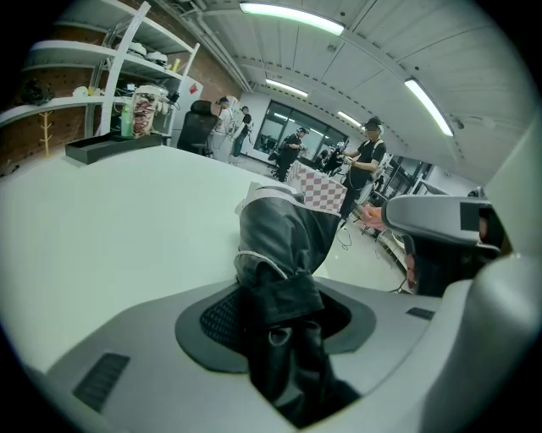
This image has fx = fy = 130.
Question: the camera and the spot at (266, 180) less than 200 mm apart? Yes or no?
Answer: No

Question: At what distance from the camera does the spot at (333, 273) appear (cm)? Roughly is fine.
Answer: 137 cm

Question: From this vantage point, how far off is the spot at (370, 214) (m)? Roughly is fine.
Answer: 2.78 m

